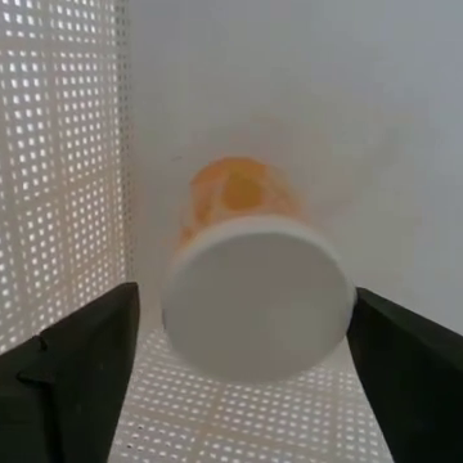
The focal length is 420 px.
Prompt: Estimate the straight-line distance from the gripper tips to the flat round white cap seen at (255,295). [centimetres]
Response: I estimate 1.7 centimetres.

